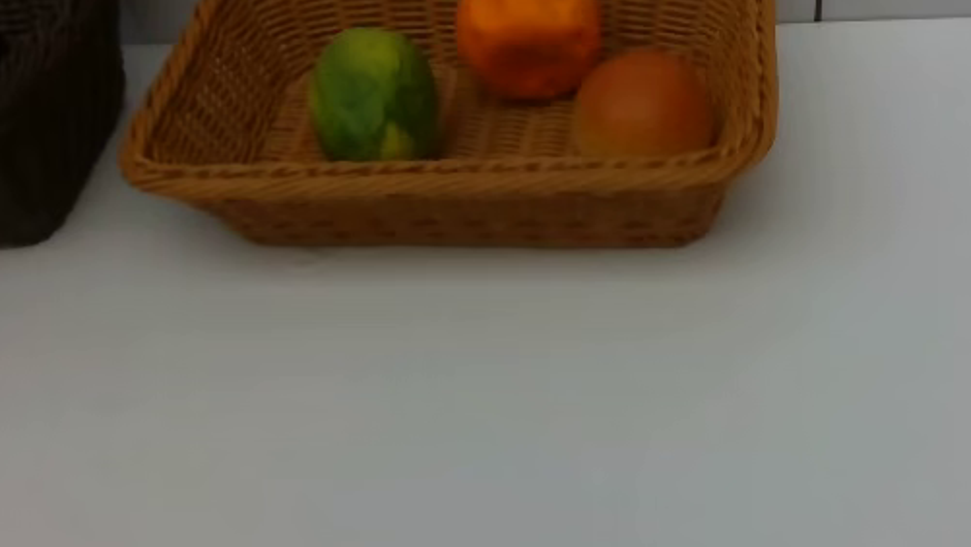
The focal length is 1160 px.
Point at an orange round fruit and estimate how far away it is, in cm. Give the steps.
Location: (528, 14)
Edges: (458, 27), (599, 27)
Size in the image = 599 - 458 = 141 px
True size ≈ 7.0 cm
Depth = focal length × true size / size in the image = 1160 × 7.0 / 141 = 57.6 cm
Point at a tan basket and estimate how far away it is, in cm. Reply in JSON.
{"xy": [221, 138], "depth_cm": 57.9}
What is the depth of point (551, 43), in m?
0.575
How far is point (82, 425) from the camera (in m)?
0.494
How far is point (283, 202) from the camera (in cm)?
51.4
